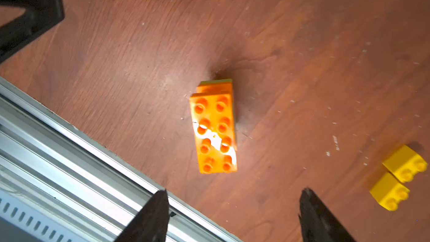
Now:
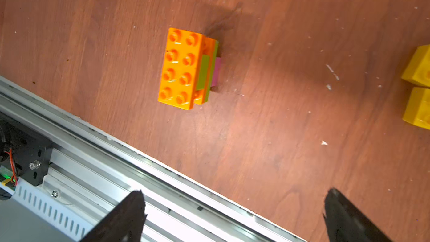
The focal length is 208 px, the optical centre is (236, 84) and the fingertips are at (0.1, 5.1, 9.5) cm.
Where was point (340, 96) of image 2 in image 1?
[333, 162]
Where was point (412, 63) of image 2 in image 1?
[395, 156]
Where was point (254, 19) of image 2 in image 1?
[287, 72]
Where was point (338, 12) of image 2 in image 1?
[361, 96]
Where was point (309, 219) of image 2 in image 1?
out of view
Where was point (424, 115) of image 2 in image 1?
[390, 201]
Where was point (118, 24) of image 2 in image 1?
[120, 11]
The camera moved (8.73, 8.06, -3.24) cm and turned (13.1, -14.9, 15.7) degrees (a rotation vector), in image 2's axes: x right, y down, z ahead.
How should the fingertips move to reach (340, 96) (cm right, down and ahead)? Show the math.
Same point in image 1: (333, 162)
Lens distortion: small
Without the rotation = (333, 162) rotated by (-13.1, 14.9, -15.7) degrees = (462, 196)
Disparity in x = 462 - 340 = 122 px
Pixels from centre = 462 - 236 = 226 px
Depth = (focal length × move right - pixels from centre × move ahead) / disparity = (208 × 8.73 - 226 × (-3.24)) / 122 = (1815.84 - (-732.24)) / 122 = 2548.08 / 122 = 20.9 cm
Right of the camera = (x - centre x) × depth / focal length = (340 - 236) × 20.9 / 208 = 10.4 cm
Down from the camera = (y - centre y) × depth / focal length = (96 - 84) × 20.9 / 208 = 1.2 cm
Offset = (right, down, depth) - fingertips = (10.4, 1.2, 20.9) - (0.1, 5.1, 9.5) = (10.3, -3.9, 11.4) cm
Would the fingertips close on that exact spot? no
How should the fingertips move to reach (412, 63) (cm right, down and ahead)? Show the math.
Same point in image 1: (395, 156)
Lens distortion: small
Without the rotation = (395, 156) rotated by (-13.1, 14.9, -15.7) degrees = (563, 171)
Disparity in x = 563 - 412 = 151 px
Pixels from centre = 563 - 236 = 327 px
Depth = (focal length × move right - pixels from centre × move ahead) / disparity = (208 × 8.73 - 327 × (-3.24)) / 151 = (1815.84 - (-1059.48)) / 151 = 2875.32 / 151 = 19.0 cm
Right of the camera ≈ 16.2 cm
Down from the camera ≈ -1.8 cm
Offset = (right, down, depth) - fingertips = (16.2, -1.8, 19.0) - (0.1, 5.1, 9.5) = (16.1, -6.9, 9.5) cm
Would the fingertips close on that exact spot? no
